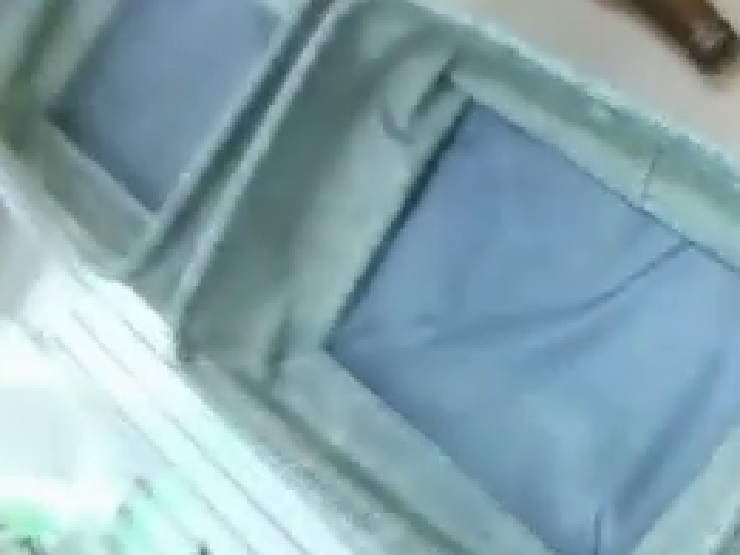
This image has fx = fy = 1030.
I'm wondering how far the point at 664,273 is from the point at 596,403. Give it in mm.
approx. 71 mm

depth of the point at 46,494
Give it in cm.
approx. 82.5 cm

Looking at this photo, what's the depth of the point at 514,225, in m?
approx. 0.528 m

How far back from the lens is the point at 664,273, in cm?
approx. 47.9 cm

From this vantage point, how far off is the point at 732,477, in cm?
approx. 42.3 cm

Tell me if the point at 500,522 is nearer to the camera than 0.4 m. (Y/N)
N

